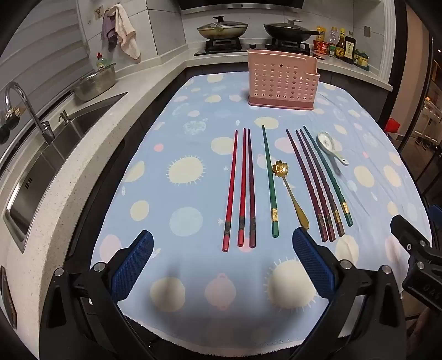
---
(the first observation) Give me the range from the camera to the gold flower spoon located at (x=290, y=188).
24.5 cm
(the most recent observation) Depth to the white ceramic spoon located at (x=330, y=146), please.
29.2 cm
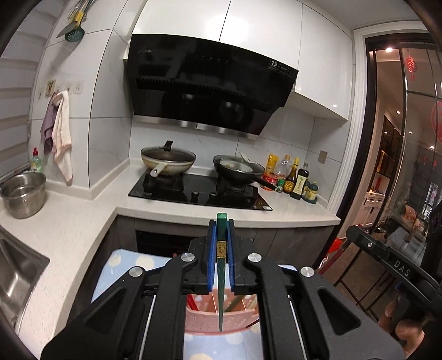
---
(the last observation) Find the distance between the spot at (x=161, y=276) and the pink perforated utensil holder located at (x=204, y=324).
33.3 cm
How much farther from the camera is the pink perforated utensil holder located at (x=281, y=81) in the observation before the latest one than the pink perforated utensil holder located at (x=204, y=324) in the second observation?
8.1 cm
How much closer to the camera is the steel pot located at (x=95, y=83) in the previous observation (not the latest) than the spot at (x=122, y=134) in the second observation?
38.3 cm
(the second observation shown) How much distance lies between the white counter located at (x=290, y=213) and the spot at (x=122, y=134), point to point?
112.6 cm
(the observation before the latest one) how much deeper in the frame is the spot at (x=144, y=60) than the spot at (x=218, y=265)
49.8 cm
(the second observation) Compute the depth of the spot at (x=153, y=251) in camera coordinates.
75.4 cm
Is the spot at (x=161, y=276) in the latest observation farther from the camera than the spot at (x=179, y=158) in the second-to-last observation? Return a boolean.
false
